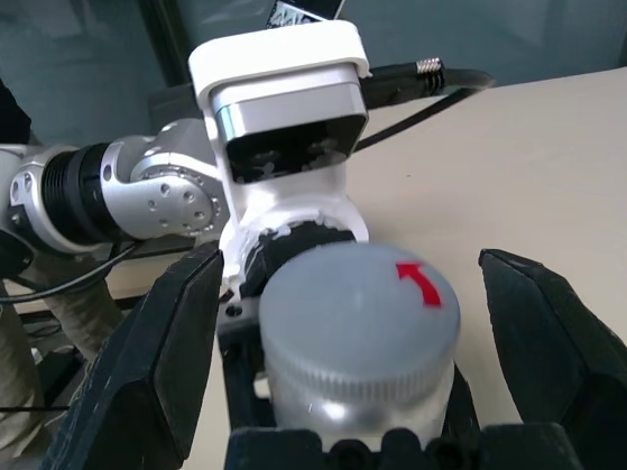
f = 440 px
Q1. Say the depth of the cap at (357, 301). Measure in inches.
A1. 4 inches

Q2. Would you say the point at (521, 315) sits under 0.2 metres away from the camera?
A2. yes

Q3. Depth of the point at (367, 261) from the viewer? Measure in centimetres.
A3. 12 centimetres

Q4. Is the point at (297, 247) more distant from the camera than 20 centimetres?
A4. no

